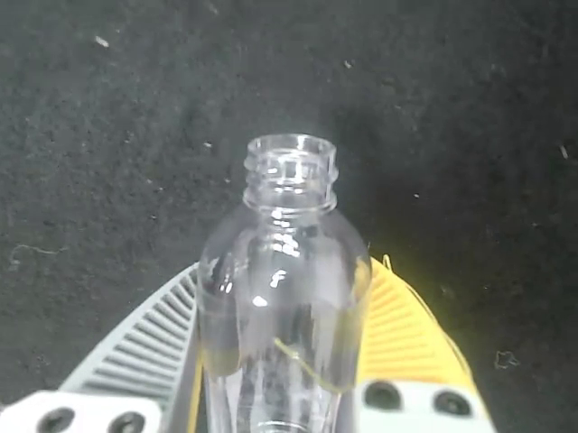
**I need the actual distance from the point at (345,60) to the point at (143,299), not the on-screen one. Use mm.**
approximately 102 mm

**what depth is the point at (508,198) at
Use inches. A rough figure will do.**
approximately 5 in

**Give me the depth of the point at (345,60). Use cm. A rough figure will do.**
approximately 11 cm

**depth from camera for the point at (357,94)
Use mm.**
approximately 111 mm

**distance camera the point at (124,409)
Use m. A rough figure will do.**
approximately 0.07 m

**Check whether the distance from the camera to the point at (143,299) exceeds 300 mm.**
nope

